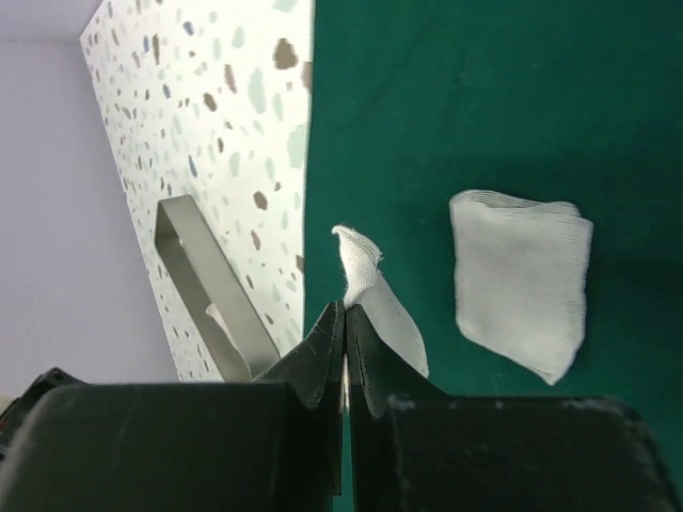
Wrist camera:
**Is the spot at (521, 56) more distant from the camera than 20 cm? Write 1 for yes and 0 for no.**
0

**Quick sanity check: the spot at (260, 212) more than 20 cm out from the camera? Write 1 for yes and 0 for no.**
1

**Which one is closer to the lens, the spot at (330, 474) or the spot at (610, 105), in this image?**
the spot at (330, 474)

